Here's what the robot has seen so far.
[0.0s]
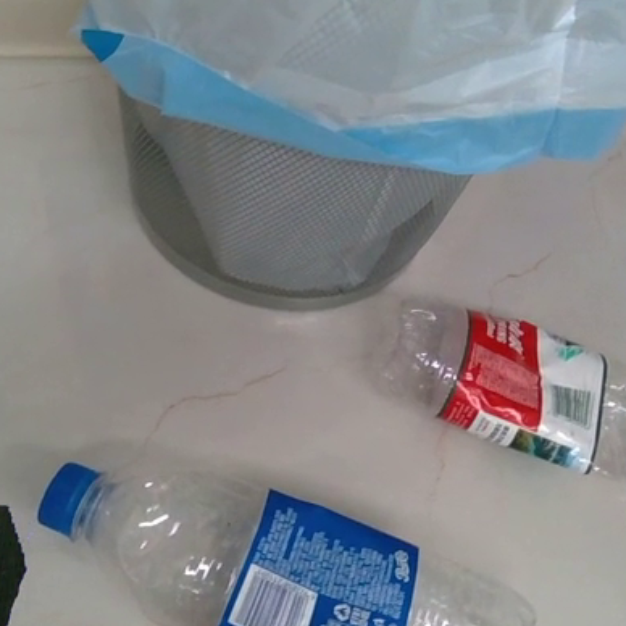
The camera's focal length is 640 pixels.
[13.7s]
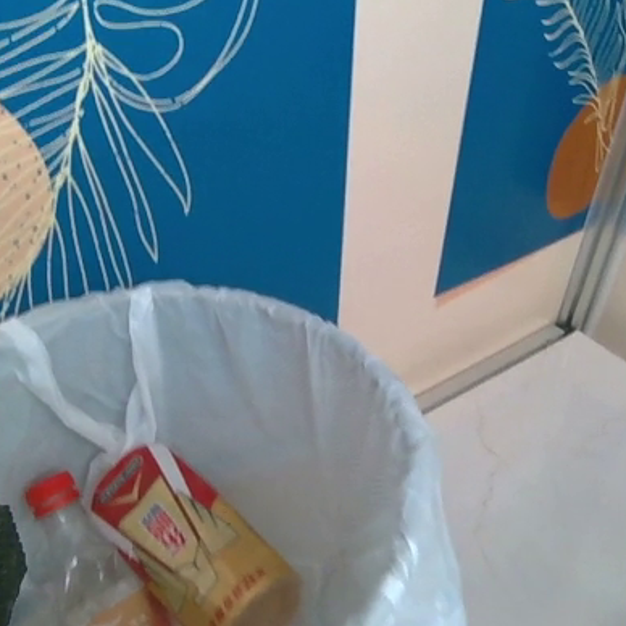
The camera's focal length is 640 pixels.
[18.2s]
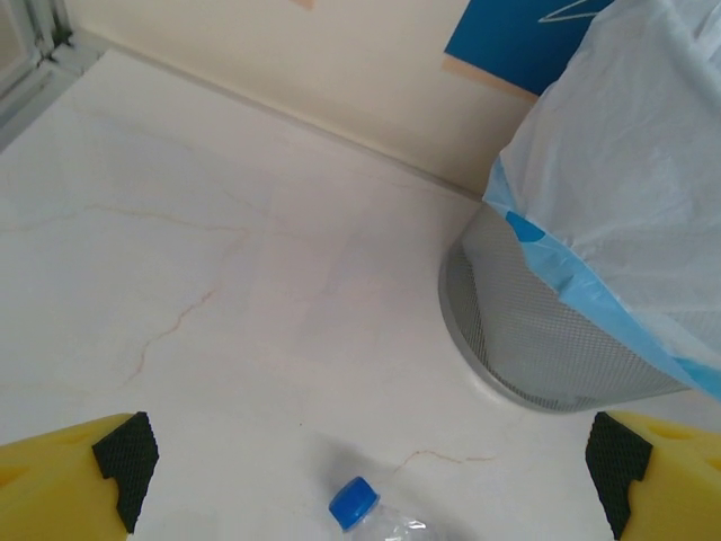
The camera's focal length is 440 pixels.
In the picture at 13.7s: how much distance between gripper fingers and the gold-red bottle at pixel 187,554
The gold-red bottle at pixel 187,554 is 30.2 centimetres away.

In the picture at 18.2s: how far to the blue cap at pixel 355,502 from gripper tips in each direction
It needs 0.6 centimetres to the left, 18.2 centimetres down and 11.9 centimetres forward.

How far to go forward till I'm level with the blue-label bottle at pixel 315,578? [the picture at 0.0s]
12.6 centimetres from the fingertips.

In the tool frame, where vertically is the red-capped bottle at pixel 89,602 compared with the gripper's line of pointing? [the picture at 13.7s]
Approximately 25.9 centimetres down.

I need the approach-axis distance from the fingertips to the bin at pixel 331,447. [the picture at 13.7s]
23.8 centimetres or so.

